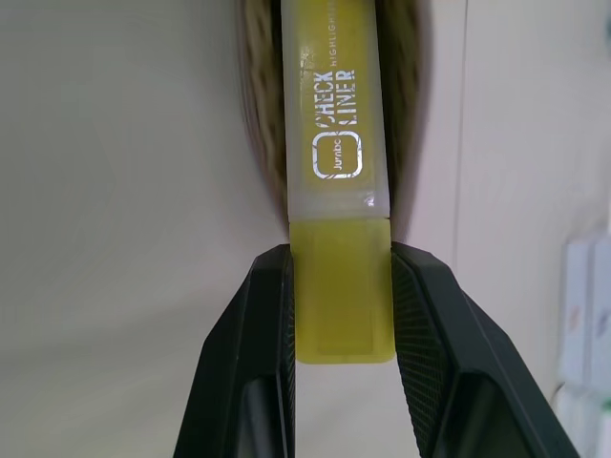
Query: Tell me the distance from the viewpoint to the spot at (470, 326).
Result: 6.3 centimetres
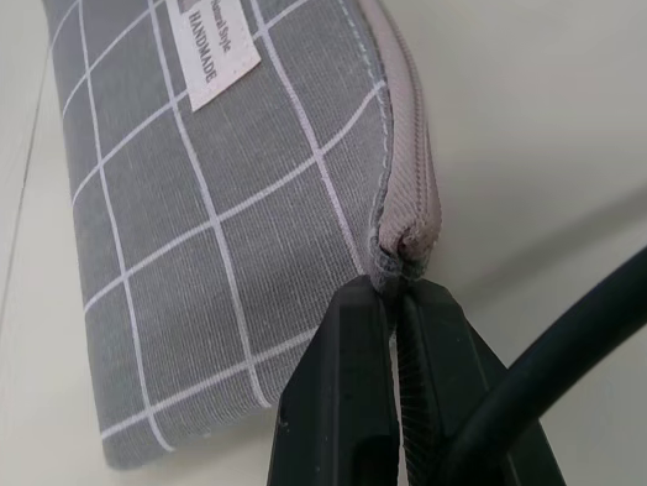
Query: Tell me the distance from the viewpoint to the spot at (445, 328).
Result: 7.2 centimetres
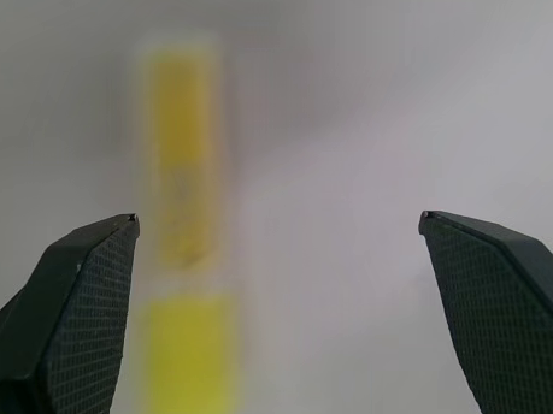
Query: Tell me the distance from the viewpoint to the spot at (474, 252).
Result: 8.3 centimetres
